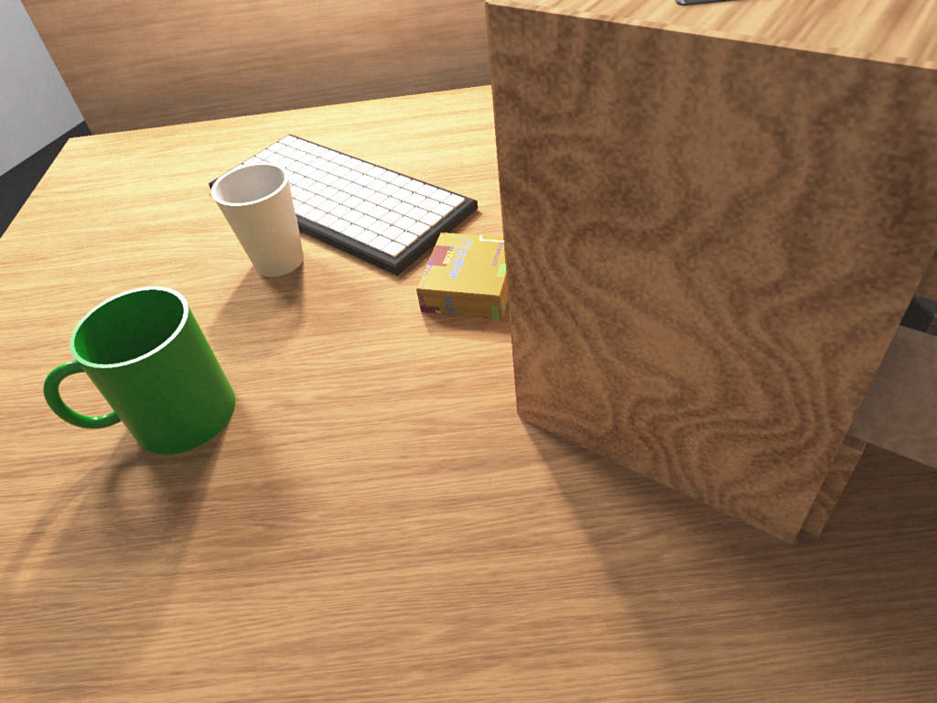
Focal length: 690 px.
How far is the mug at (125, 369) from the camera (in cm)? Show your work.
Actual size ≈ 12.4 cm
Edge pixels: (93, 308), (170, 453)
Apparent size = sqrt((170 - 93)^2 + (453 - 308)^2) = 164 px
Distance from the camera = focal length * actual size / apparent size = 690 * 12.4 / 164 = 52.2 cm
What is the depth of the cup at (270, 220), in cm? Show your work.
Actual size ≈ 10.9 cm
Edge pixels: (240, 167), (298, 267)
Apparent size = sqrt((298 - 240)^2 + (267 - 167)^2) = 116 px
Distance from the camera = focal length * actual size / apparent size = 690 * 10.9 / 116 = 64.8 cm
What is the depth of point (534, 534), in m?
0.465
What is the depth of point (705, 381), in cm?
39.2
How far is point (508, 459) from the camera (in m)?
0.510
